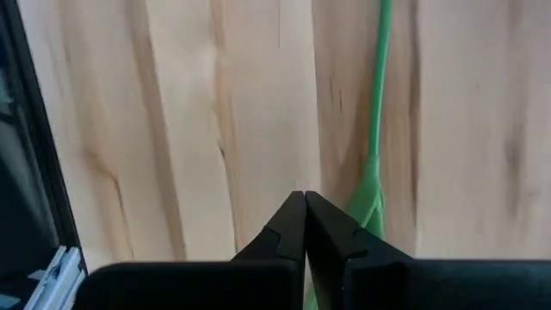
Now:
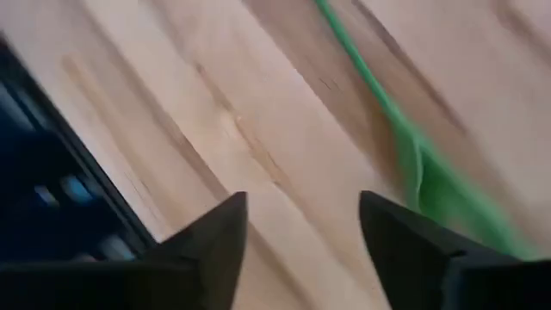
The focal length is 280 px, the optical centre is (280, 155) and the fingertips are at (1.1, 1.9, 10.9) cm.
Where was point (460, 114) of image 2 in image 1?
[420, 202]
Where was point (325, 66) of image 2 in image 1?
[344, 70]
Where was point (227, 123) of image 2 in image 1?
[208, 60]
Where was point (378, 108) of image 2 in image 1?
[363, 151]
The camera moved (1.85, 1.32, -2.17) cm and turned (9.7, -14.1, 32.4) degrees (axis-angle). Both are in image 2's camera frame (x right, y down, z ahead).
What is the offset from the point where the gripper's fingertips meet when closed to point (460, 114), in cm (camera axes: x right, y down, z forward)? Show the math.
Match in image 1: (420, 202)
Lens distortion: small
Corrected for the turn = (420, 202) rotated by (-9.7, 14.1, -32.4) degrees = (540, 140)
Parallax in x = 540 - 460 = 80 px
Pixels from centre = 540 - 280 = 260 px
Depth = (focal length · move right - pixels from centre · move ahead) / parallax = (280 · 1.85 - 260 · (-2.17)) / 80 = (518 - (-564.2)) / 80 = 1082.2 / 80 = 13.5 cm
Right of the camera = (x - centre x) · depth / focal length = (460 - 280) · 13.5 / 280 = 8.7 cm
Down from the camera = (y - centre y) · depth / focal length = (114 - 155) · 13.5 / 280 = -2.0 cm
Offset = (right, down, depth) - fingertips = (8.7, -2.0, 13.5) - (1.1, 1.9, 10.9) = (7.6, -3.9, 2.6) cm
Is that point where the fingertips would close? no
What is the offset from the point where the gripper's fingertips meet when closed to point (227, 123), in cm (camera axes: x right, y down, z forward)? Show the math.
Match in image 1: (208, 60)
Lens distortion: small
Corrected for the turn = (208, 60) rotated by (-9.7, 14.1, -32.4) degrees = (252, 142)
Parallax in x = 252 - 227 = 25 px
Pixels from centre = 252 - 280 = -28 px
Depth = (focal length · move right - pixels from centre · move ahead) / parallax = (280 · 1.85 - (-28) · (-2.17)) / 25 = (518 - 60.76) / 25 = 457.24 / 25 = 18.3 cm
Right of the camera = (x - centre x) · depth / focal length = (227 - 280) · 18.3 / 280 = -3.5 cm
Down from the camera = (y - centre y) · depth / focal length = (123 - 155) · 18.3 / 280 = -2.1 cm
Offset = (right, down, depth) - fingertips = (-3.5, -2.1, 18.3) - (1.1, 1.9, 10.9) = (-4.6, -4.0, 7.4) cm
Is that point where the fingertips would close? no
